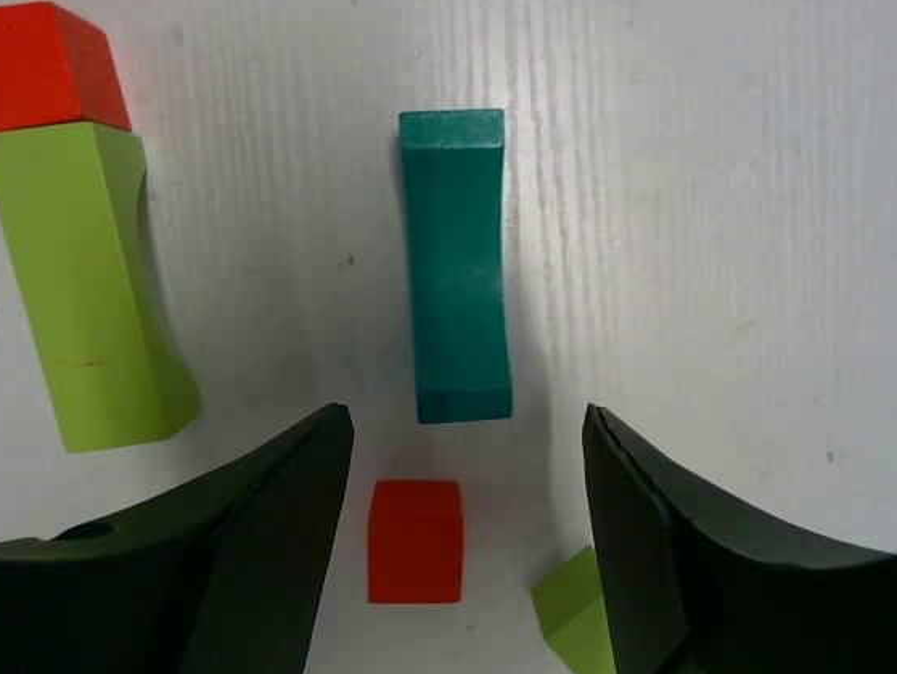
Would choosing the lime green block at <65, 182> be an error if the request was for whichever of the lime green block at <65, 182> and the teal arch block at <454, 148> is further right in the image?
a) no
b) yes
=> b)
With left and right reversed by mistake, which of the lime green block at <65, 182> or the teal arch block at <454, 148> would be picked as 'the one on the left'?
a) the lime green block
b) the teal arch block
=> b)
